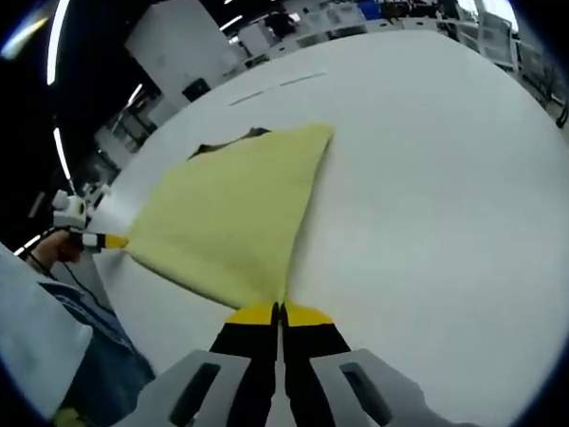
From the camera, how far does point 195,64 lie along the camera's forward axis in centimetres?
213.9

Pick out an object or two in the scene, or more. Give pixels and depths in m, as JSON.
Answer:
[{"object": "white table", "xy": [435, 177], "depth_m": 0.118}, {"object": "template", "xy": [203, 150], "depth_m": 0.351}]

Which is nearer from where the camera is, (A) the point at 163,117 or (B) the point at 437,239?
(B) the point at 437,239

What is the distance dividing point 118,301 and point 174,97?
7.489 ft

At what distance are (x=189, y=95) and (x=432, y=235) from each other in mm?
3015

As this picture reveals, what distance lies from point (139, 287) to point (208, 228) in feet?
0.486

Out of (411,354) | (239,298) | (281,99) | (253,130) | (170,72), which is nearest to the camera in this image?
(411,354)

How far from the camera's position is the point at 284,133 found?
0.235m

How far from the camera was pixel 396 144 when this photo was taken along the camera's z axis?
0.154 meters

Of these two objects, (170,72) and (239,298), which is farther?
(170,72)

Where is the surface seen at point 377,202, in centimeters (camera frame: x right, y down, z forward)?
(6.6, -0.8, 13.2)

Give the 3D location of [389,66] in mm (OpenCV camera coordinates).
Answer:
(197, -273, 262)

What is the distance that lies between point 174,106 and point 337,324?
2414 mm

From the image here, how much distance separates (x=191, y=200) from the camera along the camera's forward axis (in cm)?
24.9

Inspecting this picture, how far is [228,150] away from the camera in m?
0.281

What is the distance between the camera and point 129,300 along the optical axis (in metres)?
0.204

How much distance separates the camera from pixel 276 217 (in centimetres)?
15.7

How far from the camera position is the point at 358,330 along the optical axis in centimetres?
9.1
